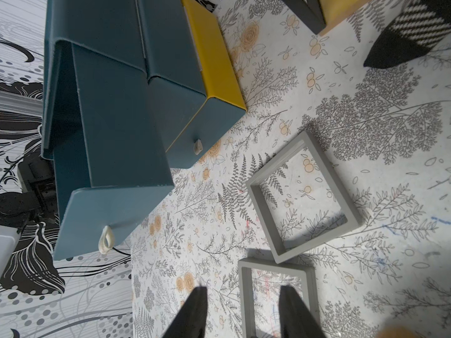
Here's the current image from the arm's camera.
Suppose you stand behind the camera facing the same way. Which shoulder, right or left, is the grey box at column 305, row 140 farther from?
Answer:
Left
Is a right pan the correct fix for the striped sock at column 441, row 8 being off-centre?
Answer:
Yes
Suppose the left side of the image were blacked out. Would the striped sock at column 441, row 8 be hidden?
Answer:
No
